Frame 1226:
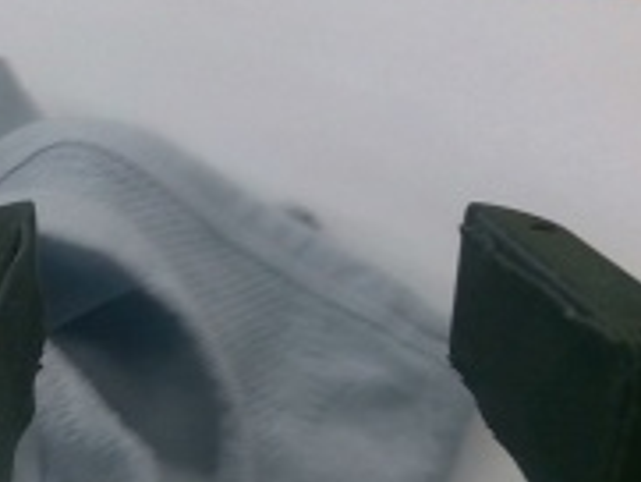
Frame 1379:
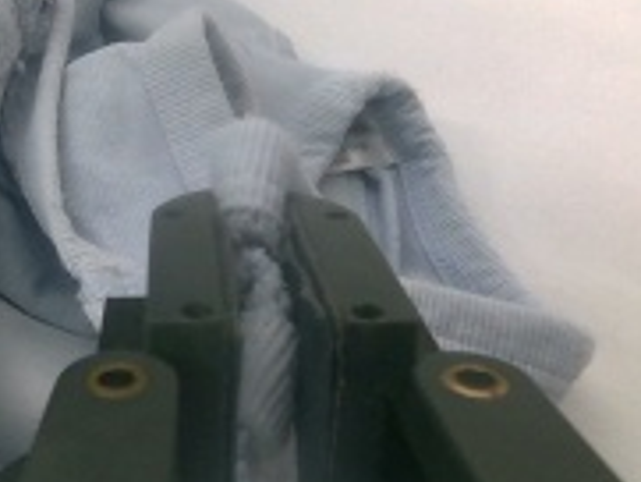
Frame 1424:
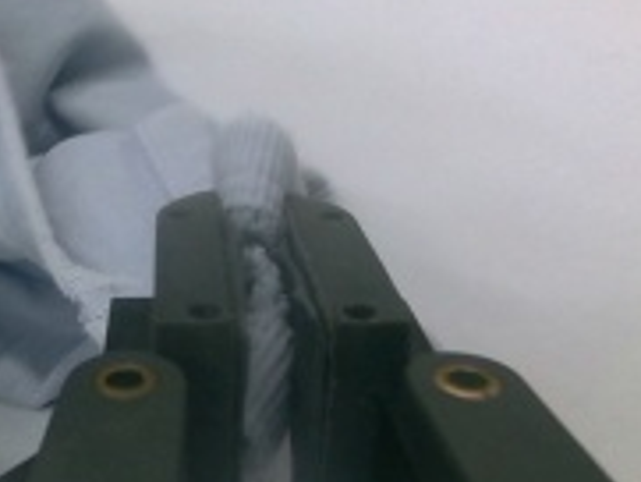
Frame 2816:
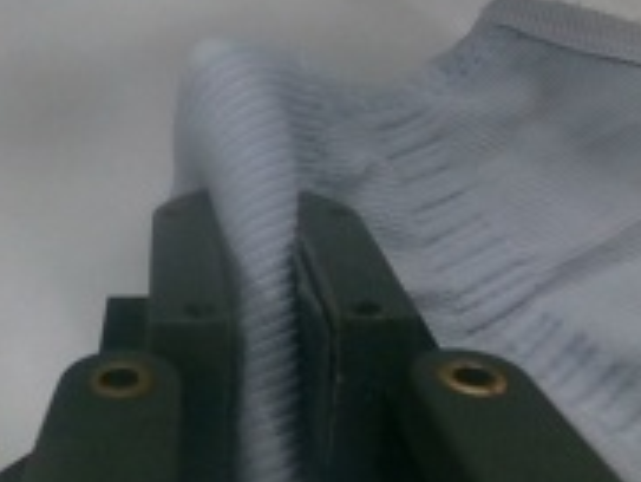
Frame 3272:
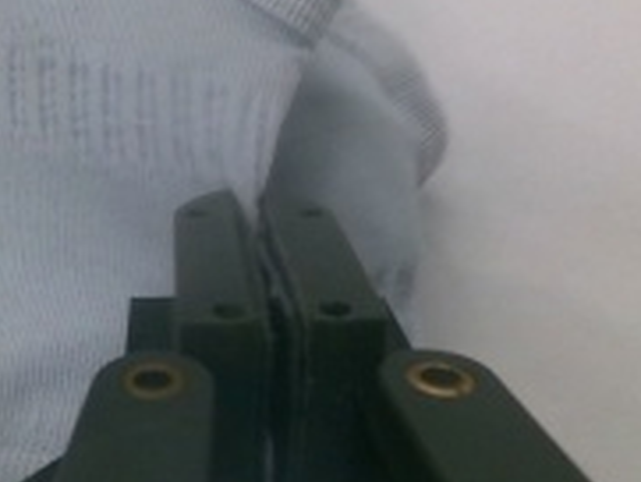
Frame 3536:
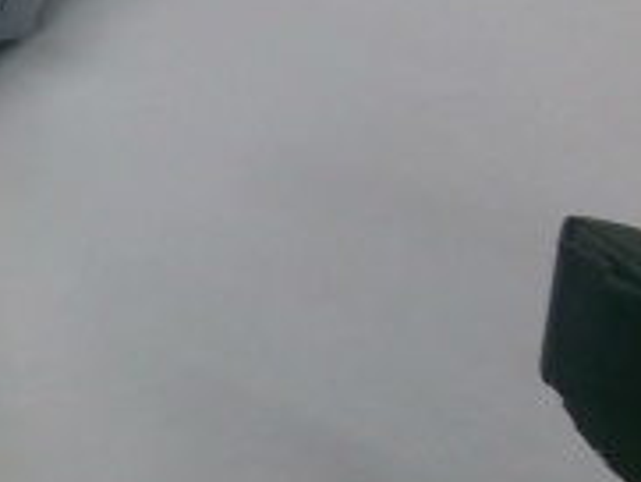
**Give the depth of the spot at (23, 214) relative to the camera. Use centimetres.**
Approximately 18.9 centimeters

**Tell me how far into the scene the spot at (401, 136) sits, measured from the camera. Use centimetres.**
Approximately 20.2 centimeters

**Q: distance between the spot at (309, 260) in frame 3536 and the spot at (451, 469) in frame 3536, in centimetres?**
Approximately 5.4 centimeters

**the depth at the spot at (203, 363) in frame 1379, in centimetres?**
Approximately 7.5 centimeters

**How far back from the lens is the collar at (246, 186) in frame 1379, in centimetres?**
Approximately 10.9 centimeters

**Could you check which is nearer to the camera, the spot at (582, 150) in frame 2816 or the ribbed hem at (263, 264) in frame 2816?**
The ribbed hem at (263, 264) in frame 2816

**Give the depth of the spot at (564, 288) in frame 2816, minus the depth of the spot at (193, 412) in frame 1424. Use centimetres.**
6.6 centimeters

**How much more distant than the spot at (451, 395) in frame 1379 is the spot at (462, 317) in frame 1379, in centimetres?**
Approximately 5.2 centimeters

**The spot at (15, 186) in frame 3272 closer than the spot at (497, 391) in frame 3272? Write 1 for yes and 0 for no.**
0

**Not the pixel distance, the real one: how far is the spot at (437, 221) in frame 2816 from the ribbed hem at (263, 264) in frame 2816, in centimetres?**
Approximately 6.7 centimeters

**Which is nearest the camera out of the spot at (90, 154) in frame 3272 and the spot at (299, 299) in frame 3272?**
The spot at (299, 299) in frame 3272

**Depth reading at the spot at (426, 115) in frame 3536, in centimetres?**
Approximately 20.6 centimeters

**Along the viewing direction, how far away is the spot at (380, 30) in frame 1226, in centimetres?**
Approximately 29.8 centimeters

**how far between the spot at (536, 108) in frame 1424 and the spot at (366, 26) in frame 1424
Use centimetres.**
Approximately 7.0 centimeters

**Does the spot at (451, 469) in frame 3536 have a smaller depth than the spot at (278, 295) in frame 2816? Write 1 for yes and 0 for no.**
0

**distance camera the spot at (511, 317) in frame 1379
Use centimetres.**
Approximately 12.4 centimeters

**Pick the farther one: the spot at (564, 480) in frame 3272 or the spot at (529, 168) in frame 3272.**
The spot at (529, 168) in frame 3272

